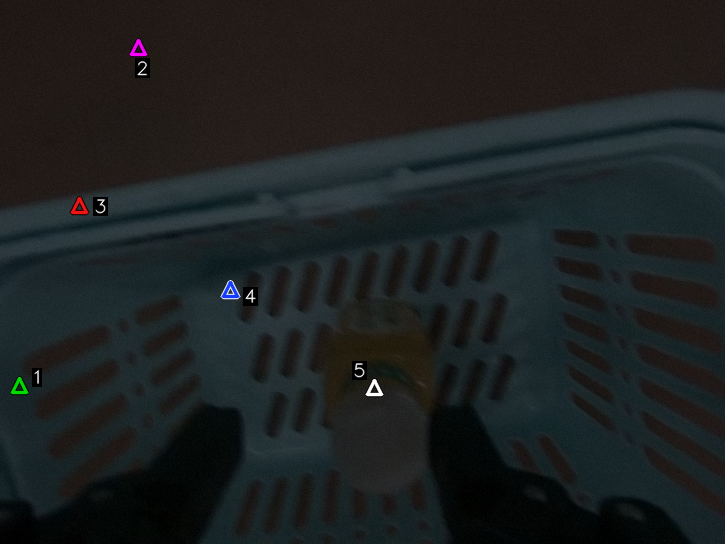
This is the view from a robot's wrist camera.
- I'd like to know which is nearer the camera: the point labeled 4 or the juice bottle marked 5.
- the juice bottle marked 5
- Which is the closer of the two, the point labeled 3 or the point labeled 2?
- the point labeled 3
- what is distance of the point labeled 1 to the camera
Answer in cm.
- 17.4 centimetres
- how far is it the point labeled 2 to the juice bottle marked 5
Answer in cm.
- 28.5 centimetres
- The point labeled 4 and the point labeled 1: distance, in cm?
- 15.6 centimetres
